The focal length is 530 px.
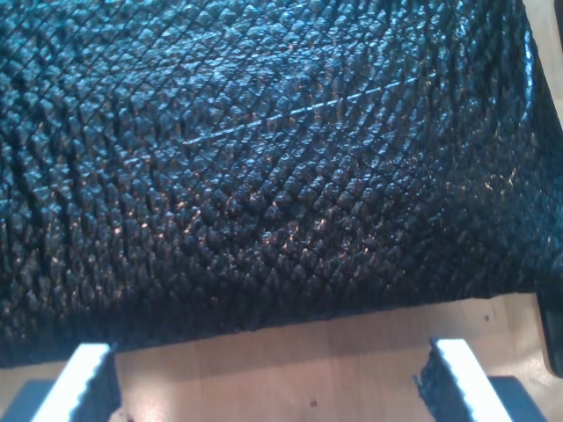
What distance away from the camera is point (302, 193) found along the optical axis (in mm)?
260

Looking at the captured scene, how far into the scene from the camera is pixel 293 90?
0.274 meters

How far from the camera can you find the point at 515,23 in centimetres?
30.7

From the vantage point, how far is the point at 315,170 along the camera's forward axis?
26.4cm

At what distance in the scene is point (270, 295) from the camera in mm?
252

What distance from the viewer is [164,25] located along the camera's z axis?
279 millimetres

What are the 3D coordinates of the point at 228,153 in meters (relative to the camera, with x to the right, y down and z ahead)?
(-0.026, -0.030, 0.261)

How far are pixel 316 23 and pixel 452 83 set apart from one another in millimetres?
79

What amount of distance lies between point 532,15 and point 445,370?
0.386 m

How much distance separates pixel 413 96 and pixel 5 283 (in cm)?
21.7

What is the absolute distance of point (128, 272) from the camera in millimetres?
245

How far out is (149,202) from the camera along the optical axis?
252 millimetres

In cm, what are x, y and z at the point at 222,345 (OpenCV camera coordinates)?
(-3.8, 8.2, 33.8)

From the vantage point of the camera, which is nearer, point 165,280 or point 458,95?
point 165,280

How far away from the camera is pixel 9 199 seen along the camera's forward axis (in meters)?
0.251

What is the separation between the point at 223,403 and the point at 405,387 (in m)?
0.119

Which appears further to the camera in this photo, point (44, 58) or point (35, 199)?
point (44, 58)

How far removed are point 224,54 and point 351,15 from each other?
0.242 ft

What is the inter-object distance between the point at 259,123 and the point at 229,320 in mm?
97

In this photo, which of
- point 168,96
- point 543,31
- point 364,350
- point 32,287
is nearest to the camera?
point 32,287

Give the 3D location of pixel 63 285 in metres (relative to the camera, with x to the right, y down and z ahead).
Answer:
(-0.099, 0.032, 0.244)

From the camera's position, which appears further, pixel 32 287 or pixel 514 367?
pixel 514 367

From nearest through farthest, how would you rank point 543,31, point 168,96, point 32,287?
point 32,287
point 168,96
point 543,31
